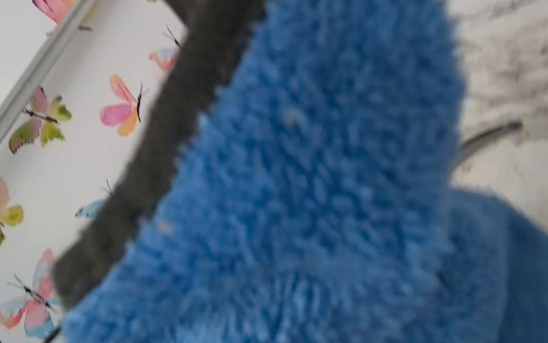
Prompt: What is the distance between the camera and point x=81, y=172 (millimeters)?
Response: That's 715 mm.

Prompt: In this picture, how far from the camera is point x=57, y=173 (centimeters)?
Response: Somewhere near 69.2 cm.

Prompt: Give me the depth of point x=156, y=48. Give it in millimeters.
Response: The camera is 775 mm from point x=156, y=48.

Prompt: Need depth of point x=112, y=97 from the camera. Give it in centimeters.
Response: I'd estimate 73.6 cm.

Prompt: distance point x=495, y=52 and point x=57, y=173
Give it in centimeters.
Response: My estimate is 71.9 cm.

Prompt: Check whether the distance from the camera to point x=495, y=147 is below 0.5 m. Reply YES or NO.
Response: YES

